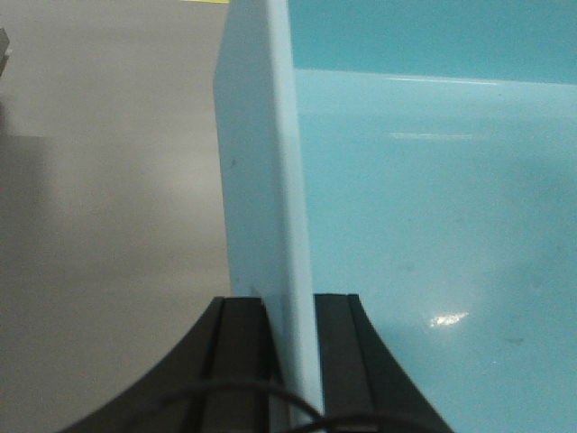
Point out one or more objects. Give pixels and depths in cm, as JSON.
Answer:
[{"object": "bin", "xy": [434, 225], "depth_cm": 19.0}]

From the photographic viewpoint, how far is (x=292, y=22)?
0.565 feet

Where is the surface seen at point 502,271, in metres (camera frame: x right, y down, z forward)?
(0.098, 0.032, 0.196)

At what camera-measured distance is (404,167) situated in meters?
0.19

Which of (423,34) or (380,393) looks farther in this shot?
(423,34)

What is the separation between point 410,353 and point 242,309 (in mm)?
95

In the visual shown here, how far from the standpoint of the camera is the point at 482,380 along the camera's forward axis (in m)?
0.17

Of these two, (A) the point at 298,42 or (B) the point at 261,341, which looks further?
(A) the point at 298,42

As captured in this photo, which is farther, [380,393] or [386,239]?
[386,239]

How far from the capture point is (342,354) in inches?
3.27

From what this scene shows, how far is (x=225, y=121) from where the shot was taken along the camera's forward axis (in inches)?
6.05

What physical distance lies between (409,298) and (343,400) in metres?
0.11

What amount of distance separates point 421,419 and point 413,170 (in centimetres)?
14.0

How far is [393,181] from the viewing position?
19.0 centimetres

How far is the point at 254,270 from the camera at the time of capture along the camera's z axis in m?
0.12

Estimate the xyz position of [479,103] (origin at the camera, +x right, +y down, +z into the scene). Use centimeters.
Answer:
(9.7, -4.5, 21.7)

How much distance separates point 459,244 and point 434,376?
0.06 m

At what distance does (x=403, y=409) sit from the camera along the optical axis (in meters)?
0.07
